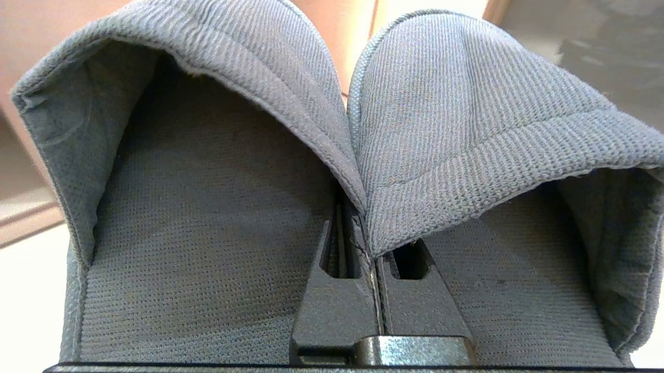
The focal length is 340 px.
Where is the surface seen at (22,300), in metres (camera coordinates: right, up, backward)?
(-0.687, -0.251, -0.724)

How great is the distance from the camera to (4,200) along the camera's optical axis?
2.707 feet

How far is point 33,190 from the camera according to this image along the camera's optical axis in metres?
0.859

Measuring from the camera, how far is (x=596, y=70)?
42.33 inches

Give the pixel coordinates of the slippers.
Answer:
(217, 207)

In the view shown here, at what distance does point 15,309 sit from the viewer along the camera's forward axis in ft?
2.327

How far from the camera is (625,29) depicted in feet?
3.242

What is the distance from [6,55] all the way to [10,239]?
18.78 inches

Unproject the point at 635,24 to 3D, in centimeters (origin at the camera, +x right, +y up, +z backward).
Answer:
(87.1, 47.2, -96.5)

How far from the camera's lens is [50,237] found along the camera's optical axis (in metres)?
0.852

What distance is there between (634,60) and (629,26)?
102 mm

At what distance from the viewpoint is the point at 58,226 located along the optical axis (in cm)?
88.0

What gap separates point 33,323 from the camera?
0.694 metres
